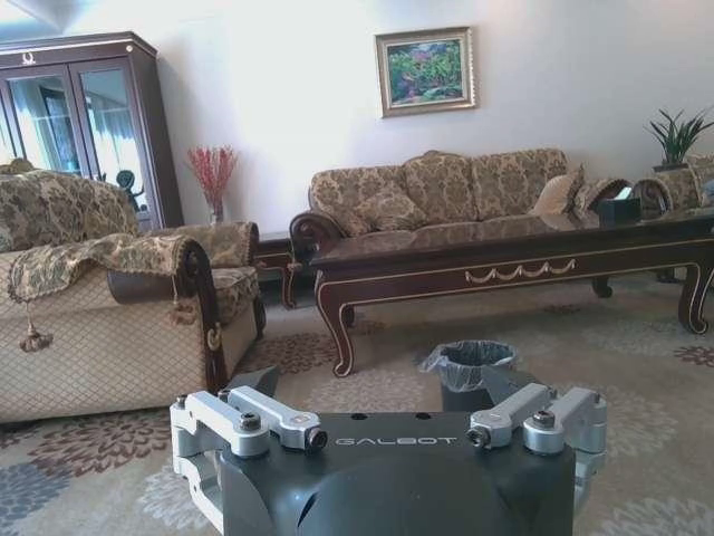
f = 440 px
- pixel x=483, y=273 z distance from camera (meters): 1.78
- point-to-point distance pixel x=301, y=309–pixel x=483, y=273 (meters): 1.58
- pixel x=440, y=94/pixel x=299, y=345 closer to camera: pixel x=299, y=345
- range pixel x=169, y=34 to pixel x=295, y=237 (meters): 2.10
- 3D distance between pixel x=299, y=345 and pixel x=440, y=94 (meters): 2.48
